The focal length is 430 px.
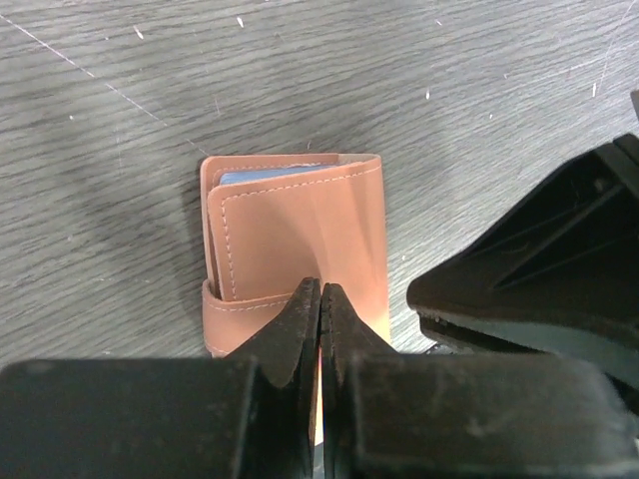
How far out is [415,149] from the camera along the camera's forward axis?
204 mm

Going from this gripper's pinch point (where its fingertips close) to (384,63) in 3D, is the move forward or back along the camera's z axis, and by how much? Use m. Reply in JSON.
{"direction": "forward", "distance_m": 0.037}

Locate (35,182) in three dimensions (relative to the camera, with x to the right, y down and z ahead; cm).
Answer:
(-8.2, -1.7, 12.4)

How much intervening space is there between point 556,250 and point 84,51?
0.15m

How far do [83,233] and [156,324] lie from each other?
0.129 ft

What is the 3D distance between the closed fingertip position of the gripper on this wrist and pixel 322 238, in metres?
0.02

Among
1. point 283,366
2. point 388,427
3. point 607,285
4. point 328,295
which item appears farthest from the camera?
point 328,295

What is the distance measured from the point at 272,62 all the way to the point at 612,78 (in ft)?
0.87

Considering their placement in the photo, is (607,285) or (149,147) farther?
(149,147)

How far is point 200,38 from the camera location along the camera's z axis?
143mm

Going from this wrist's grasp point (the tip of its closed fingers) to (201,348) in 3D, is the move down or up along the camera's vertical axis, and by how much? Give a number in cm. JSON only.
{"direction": "down", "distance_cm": 2.2}

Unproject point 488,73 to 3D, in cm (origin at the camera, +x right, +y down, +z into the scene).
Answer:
(8.8, -8.7, 22.4)

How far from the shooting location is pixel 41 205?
0.413 ft

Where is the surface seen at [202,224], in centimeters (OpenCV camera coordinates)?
(-4.1, -0.5, 15.3)

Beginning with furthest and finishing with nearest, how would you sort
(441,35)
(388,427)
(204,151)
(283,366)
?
(441,35) → (204,151) → (283,366) → (388,427)

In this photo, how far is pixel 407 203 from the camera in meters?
0.21

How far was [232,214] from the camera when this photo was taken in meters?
0.13

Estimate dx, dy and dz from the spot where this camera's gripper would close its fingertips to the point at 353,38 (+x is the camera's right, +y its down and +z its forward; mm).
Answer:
(15, -101, 26)

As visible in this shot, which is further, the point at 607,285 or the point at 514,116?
the point at 514,116

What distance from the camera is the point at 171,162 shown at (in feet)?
0.47

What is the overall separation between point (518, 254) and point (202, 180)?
4.20 inches

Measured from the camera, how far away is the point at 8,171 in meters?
0.12

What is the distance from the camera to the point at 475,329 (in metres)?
0.13

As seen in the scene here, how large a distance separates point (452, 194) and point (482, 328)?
108 millimetres

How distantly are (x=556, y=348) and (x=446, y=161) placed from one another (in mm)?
128

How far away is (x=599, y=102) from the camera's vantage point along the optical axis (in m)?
0.29

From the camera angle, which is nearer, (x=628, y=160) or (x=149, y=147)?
(x=628, y=160)
